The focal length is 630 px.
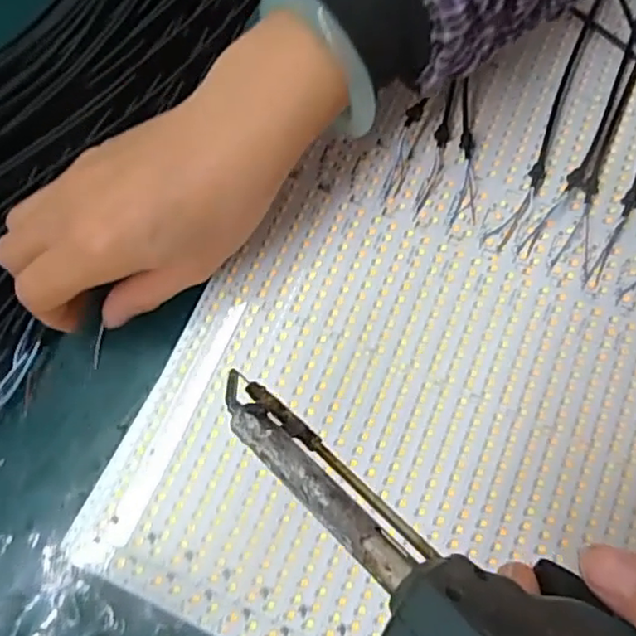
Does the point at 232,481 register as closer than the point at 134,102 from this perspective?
Yes

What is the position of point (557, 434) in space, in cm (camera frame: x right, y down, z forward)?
(11.1, 5.4, 29.3)

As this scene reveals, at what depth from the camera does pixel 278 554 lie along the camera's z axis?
0.27 m

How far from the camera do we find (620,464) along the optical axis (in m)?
0.29

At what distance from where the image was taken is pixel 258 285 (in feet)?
1.01

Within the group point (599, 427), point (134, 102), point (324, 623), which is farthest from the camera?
point (134, 102)

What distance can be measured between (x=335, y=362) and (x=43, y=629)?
0.18 m

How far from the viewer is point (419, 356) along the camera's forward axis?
0.985 feet

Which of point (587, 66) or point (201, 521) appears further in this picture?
point (587, 66)

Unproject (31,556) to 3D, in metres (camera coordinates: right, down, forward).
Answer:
(-0.137, 0.114, 0.298)

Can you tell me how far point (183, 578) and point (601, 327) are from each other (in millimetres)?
227

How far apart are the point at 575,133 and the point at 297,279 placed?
0.17 m

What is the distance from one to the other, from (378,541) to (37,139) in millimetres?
257

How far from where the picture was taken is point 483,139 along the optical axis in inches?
13.06

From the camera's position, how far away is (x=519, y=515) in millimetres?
282

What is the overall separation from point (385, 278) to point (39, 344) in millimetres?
179

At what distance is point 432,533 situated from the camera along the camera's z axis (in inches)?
10.93

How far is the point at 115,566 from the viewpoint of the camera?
0.892ft

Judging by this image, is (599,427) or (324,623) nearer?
(324,623)

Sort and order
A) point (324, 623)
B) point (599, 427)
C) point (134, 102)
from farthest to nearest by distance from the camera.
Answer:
point (134, 102) → point (599, 427) → point (324, 623)

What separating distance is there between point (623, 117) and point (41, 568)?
37.5cm

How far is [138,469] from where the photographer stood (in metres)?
0.28

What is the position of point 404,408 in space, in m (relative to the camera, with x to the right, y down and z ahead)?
(0.040, 0.042, 0.293)
